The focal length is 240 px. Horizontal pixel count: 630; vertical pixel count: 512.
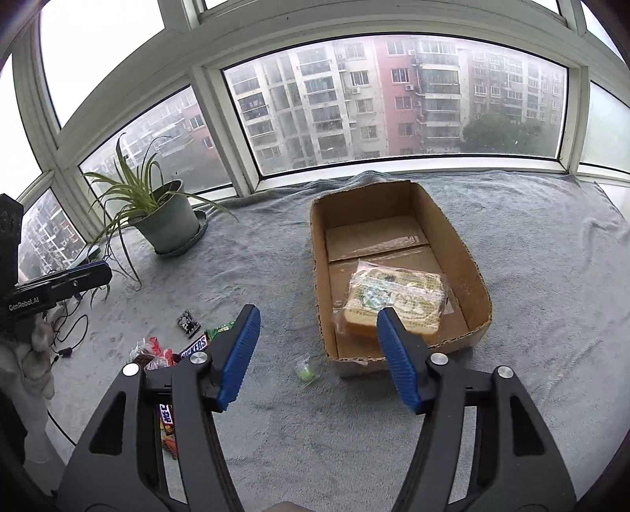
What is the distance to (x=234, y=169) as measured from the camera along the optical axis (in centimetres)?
49.6

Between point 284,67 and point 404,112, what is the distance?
263mm

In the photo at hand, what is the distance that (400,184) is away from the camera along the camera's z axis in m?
0.365

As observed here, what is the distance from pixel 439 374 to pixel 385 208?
1.150ft

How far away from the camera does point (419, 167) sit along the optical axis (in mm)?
477

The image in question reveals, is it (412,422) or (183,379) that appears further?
(412,422)

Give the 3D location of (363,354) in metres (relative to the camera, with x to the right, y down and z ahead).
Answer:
(0.052, 0.117, 0.247)

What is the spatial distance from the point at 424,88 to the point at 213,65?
0.425 meters

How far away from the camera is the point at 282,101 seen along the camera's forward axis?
1.432 ft

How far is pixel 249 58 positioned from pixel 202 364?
0.516 meters

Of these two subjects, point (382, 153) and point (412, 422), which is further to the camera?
point (382, 153)

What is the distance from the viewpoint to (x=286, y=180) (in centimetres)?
54.5

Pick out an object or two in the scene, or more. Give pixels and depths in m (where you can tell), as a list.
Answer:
- small green candy (306,370): 0.251 m
- wrapped bread packet (394,294): 0.248 m
- open cardboard box (474,273): 0.223 m
- grey blanket (551,315)
- potted plant (165,221): 0.416 m
- small black packet (188,324): 0.320 m

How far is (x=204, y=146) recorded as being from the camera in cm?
51.4

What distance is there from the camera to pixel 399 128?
1.494 feet

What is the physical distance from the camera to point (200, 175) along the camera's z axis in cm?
57.6

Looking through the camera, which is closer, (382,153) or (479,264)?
(479,264)

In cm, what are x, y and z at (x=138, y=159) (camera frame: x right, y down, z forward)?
(-52.1, -26.1, 53.3)
